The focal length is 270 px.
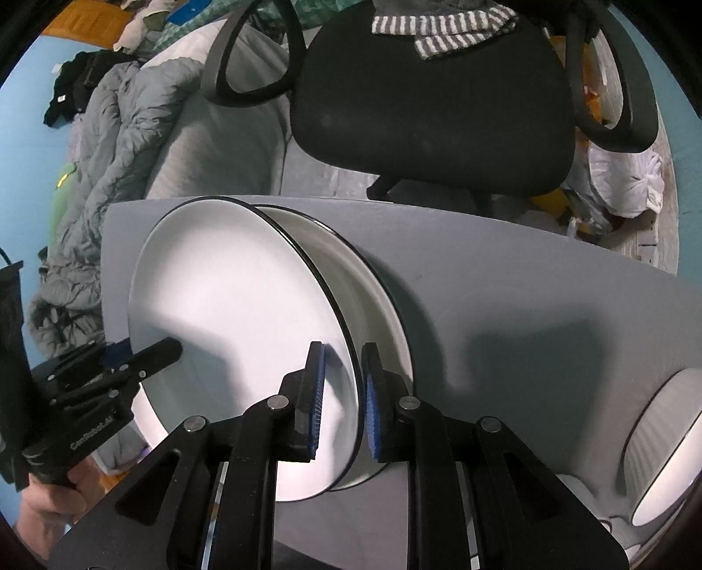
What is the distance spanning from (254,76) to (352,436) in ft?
3.190

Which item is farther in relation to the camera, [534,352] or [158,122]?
[158,122]

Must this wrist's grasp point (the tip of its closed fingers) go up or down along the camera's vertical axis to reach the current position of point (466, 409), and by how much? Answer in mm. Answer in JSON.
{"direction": "down", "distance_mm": 31}

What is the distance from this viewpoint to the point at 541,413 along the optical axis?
0.106m

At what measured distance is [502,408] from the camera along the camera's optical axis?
11.6 centimetres

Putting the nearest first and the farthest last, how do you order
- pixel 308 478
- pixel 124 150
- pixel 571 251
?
1. pixel 571 251
2. pixel 308 478
3. pixel 124 150

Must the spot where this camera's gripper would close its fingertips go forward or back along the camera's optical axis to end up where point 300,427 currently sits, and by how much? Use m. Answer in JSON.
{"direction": "back", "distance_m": 0.059}

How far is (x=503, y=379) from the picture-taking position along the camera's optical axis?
0.377 ft

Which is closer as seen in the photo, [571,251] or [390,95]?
[571,251]

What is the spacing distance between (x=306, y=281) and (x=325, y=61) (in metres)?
0.442

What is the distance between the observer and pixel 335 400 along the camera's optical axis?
122mm

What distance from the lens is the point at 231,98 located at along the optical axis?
0.302 meters

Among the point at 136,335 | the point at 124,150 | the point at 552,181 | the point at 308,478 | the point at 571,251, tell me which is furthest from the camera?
the point at 124,150

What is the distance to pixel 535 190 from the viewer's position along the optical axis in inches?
11.11

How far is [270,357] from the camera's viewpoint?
14.4 cm

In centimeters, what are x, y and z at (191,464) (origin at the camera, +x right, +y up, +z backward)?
(-3.7, -4.5, -5.0)

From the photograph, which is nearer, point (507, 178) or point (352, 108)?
point (507, 178)

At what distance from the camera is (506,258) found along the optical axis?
0.109 m

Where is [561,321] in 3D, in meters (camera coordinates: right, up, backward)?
(0.109, -0.018, -0.100)

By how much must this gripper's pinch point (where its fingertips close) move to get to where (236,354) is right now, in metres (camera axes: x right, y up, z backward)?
(-0.063, -0.007, -0.024)

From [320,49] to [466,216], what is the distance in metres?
0.457

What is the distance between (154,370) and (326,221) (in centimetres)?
13.9

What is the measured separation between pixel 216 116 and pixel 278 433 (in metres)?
0.829

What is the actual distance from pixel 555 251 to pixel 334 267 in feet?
0.365

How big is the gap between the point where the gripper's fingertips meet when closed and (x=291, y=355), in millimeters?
27

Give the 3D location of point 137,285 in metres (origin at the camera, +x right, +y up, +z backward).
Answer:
(-0.129, -0.001, -0.141)

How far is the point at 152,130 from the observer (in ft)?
1.634
